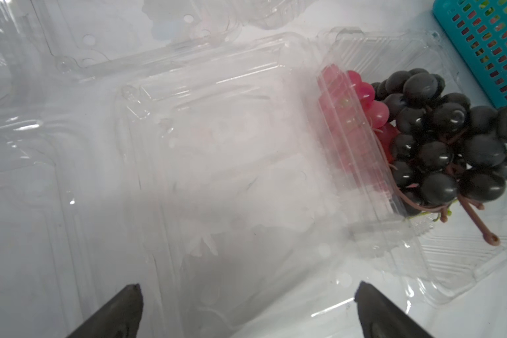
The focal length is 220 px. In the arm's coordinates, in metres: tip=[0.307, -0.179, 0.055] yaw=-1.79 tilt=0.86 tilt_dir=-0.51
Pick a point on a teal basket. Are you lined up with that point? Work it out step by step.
Teal basket: pixel (504, 21)
Going straight down, the gripper lands at: (228, 285)
Error right in the picture ≈ 0.297 m
Error up in the picture ≈ 0.248 m
Picture right, in the arm's axes = (cos(yaw), sin(yaw)) = (cos(-1.79), sin(-1.79)) = (-0.217, -0.976)
Picture up, in the arm's axes = (-sin(yaw), cos(yaw)) = (0.976, -0.217)
Move = error right · picture right + error up · picture up = 0.297 · (-0.217, -0.976) + 0.248 · (0.976, -0.217) = (0.178, -0.344) m
Target = tip + move = (0.307, -0.179) + (0.178, -0.344) = (0.485, -0.523) m
Distance to move = √(0.178² + (-0.344)²) = 0.387 m
Lined up (within 0.02 m)? 0.387 ≥ 0.02, so no
